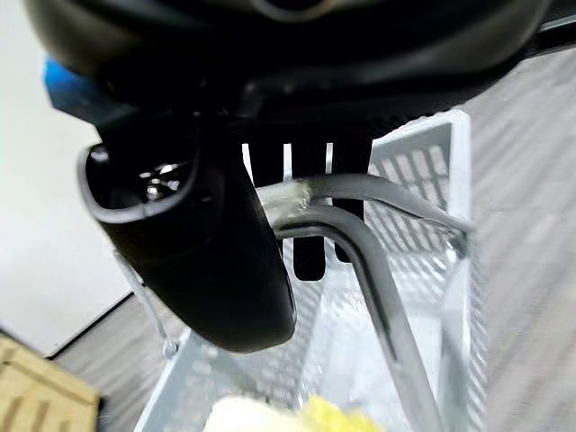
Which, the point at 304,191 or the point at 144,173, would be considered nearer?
the point at 144,173

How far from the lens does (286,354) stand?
1.201ft

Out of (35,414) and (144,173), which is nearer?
(144,173)

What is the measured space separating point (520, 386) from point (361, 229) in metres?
0.686

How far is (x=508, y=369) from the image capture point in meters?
0.558

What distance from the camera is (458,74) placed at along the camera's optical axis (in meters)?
0.052

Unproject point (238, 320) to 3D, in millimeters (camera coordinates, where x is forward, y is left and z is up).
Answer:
(73, 13, -26)

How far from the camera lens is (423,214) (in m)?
0.151

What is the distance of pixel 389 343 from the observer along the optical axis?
4.93 inches

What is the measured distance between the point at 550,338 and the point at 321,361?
538mm

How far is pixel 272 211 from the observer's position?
0.093 meters

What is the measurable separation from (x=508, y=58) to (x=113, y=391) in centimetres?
143.4

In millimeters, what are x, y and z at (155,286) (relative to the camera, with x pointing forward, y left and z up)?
(63, 31, -14)

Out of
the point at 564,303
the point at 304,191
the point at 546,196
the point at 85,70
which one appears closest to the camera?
the point at 85,70

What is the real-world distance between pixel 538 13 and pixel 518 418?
70.7 cm

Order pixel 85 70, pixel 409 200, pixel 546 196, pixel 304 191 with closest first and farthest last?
pixel 85 70
pixel 304 191
pixel 409 200
pixel 546 196

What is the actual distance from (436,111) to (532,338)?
0.764 m

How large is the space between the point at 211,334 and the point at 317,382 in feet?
1.123

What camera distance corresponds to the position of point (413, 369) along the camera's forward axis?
12.9 cm

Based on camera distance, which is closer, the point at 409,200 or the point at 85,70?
the point at 85,70

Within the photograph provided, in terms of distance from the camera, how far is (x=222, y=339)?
7.7 cm

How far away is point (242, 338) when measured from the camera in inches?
3.06

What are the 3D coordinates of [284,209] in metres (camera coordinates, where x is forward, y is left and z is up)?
(0.093, 0.001, 0.005)
